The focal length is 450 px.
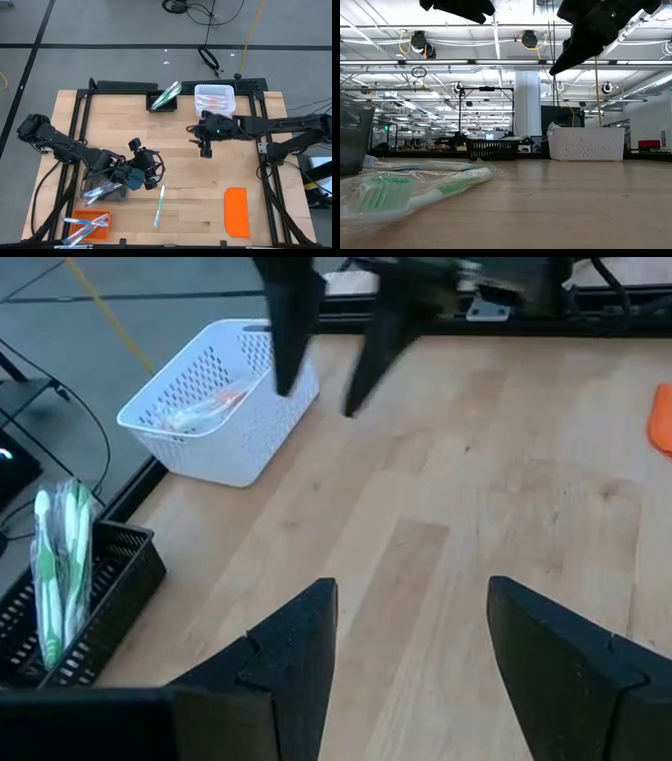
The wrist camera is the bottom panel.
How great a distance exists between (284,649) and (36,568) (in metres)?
0.435

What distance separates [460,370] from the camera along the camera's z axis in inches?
20.11

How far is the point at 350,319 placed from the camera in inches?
24.54

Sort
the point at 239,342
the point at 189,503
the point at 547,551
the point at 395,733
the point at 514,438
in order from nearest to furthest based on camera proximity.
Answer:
the point at 395,733 < the point at 547,551 < the point at 514,438 < the point at 189,503 < the point at 239,342

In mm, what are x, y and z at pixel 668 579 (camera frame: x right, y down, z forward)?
(232, 49, 298)

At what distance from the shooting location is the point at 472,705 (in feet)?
0.945

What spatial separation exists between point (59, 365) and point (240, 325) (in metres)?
3.059

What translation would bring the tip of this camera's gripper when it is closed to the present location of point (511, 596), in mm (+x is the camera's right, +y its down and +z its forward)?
(18, -2, -19)

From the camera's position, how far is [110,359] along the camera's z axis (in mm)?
2883

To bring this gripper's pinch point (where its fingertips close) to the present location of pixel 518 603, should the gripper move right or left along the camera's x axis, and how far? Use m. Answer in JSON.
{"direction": "right", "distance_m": 0.018}

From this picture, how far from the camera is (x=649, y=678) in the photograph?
0.188 ft

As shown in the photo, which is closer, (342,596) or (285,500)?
(342,596)

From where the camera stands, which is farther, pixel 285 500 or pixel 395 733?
pixel 285 500

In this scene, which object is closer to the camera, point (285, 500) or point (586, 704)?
point (586, 704)

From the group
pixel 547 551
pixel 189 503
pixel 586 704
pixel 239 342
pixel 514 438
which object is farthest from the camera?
pixel 239 342

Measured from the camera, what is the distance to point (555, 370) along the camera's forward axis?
1.522 feet

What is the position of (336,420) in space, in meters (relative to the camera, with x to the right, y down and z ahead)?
(0.002, -0.101, 0.521)

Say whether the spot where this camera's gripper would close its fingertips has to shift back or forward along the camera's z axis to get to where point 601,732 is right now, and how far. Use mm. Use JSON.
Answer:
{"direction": "back", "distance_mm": 49}

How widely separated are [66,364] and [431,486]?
3296 mm

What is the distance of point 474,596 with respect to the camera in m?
0.336

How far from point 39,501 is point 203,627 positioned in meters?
0.223

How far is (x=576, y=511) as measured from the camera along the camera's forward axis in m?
0.354

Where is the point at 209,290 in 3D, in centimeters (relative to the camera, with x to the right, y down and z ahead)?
(-86.8, -151.2, 319.4)

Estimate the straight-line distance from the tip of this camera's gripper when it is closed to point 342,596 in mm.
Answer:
269

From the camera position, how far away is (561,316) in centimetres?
48.9

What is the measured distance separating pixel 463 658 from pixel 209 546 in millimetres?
266

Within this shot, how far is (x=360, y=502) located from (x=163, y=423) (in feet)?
0.778
